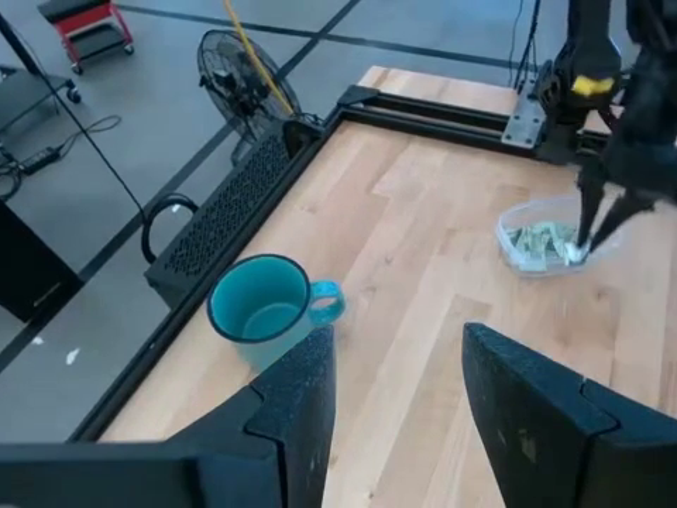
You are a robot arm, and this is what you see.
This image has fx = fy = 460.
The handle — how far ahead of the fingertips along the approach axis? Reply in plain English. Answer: Approx. 36.9 cm.
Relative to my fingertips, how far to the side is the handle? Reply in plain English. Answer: Should be 4.1 cm to the left.
